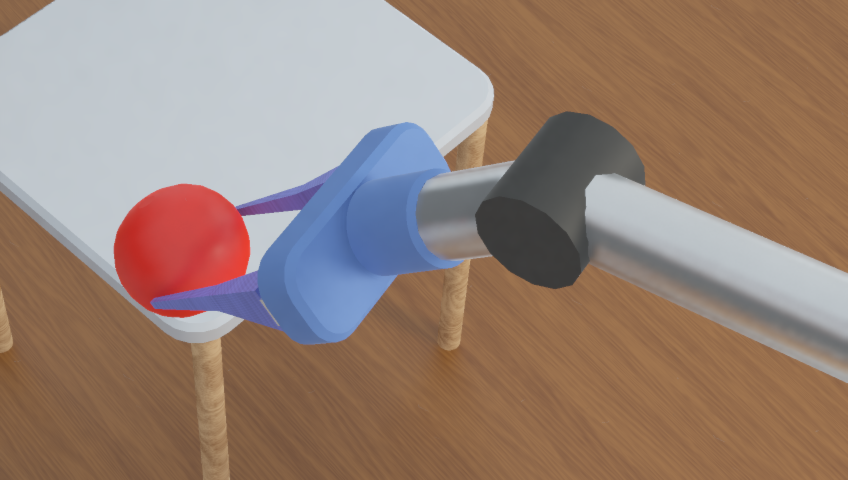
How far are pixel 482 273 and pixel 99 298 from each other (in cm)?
47.3

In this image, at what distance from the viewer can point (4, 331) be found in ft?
7.154

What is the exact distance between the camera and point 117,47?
6.215ft

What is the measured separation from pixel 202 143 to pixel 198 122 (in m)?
0.027

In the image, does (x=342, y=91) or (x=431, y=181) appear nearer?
(x=431, y=181)

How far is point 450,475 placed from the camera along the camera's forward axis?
2143 mm

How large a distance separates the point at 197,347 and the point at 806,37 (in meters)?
1.196

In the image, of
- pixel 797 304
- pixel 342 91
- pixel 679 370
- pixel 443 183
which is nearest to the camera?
pixel 797 304

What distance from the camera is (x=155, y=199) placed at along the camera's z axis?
978 mm

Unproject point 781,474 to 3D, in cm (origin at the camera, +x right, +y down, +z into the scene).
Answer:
(41.8, 27.4, 216.7)

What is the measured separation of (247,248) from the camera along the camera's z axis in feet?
3.238

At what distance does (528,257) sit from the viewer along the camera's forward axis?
31.56 inches

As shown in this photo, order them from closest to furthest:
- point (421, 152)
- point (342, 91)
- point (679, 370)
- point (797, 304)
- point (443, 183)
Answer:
point (797, 304) → point (443, 183) → point (421, 152) → point (342, 91) → point (679, 370)

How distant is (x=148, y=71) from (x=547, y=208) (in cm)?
116.3

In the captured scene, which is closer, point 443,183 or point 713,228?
point 713,228

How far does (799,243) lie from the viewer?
2.370 m

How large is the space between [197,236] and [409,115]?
2.999 feet

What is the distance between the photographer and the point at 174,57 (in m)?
1.890

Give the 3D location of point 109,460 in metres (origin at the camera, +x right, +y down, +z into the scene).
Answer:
(-0.362, 0.254, 2.131)

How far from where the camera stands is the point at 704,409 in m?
2.214

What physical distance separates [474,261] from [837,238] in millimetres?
471

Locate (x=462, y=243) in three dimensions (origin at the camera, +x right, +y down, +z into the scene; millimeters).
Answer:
(17, 2, 832)

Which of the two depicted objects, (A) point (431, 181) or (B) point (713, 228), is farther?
(A) point (431, 181)
